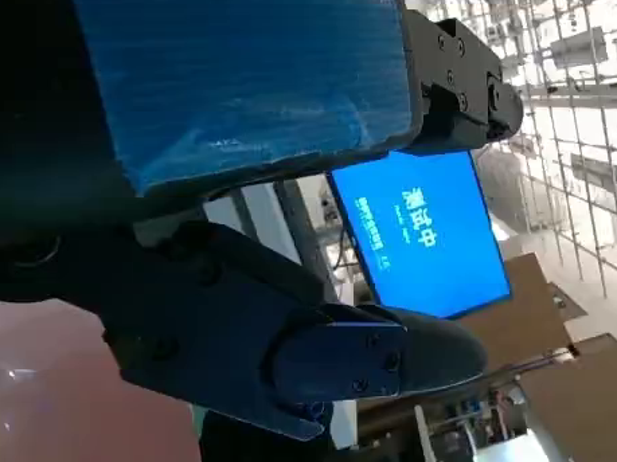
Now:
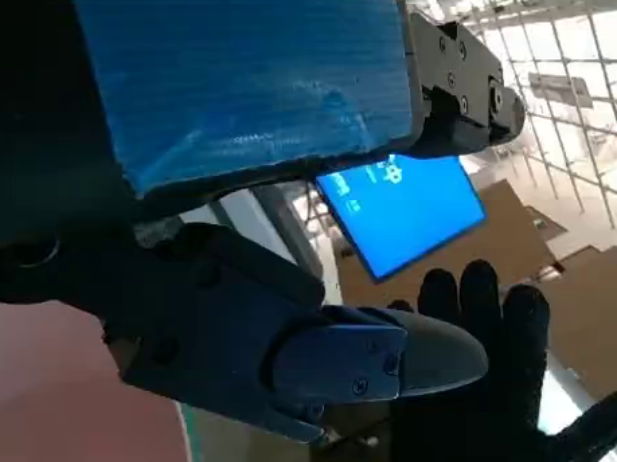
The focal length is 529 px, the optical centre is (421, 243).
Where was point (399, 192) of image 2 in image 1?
[431, 253]
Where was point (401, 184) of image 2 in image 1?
[433, 247]
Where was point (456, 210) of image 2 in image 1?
[482, 279]
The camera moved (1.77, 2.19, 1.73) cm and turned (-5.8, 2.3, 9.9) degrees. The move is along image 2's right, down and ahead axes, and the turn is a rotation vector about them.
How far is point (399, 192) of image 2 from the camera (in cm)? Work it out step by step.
In image 1: (431, 253)
Lens distortion: small
With the camera's turn undone = (431, 253) rotated by (5.8, -2.3, -9.9) degrees = (407, 200)
Disparity in x = 407 − 399 = 8 px, too small to triangulate
Depth by eye ≈ 127.8 cm
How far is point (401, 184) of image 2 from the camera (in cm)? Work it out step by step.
In image 1: (433, 247)
Lens distortion: small
With the camera's turn undone = (433, 247) rotated by (5.8, -2.3, -9.9) degrees = (408, 193)
Disparity in y = 193 − 184 = 9 px, too small to triangulate
Depth by eye ≈ 127.3 cm
